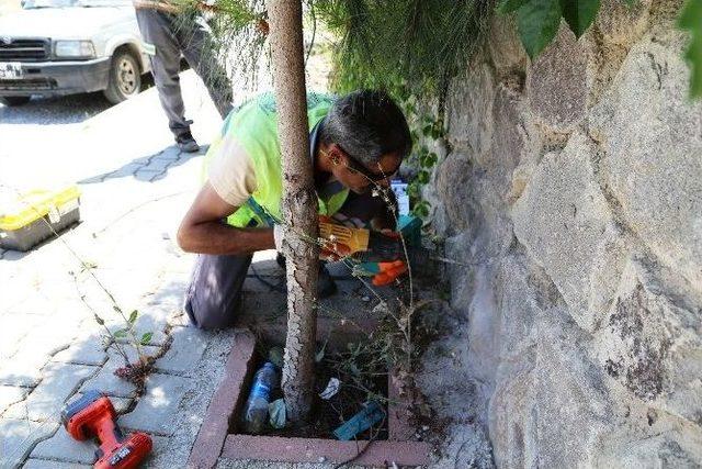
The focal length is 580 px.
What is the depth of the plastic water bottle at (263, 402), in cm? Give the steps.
Opposite edges: (271, 362), (250, 432)
True size ≈ 27.0 cm
Apparent size = √((271 - 250)² + (432 - 362)²) = 73 px
Depth = focal length · true size / apparent size = 580 · 27.0 / 73 = 214.5 cm
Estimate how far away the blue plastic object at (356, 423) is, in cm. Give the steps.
Opposite edges: (338, 439), (381, 404)
True size ≈ 19.9 cm
Apparent size = √((381 - 338)² + (439 - 404)²) = 55 px
Depth = focal length · true size / apparent size = 580 · 19.9 / 55 = 209.9 cm
